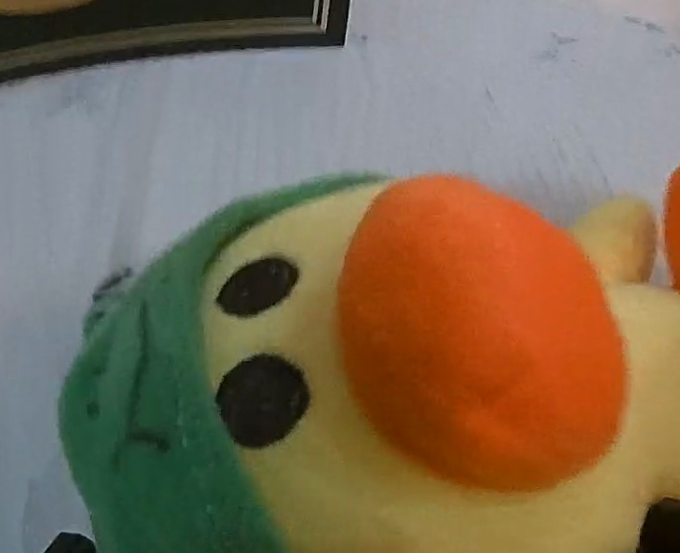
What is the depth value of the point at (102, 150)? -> 0.222 m.
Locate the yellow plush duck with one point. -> (438, 472)
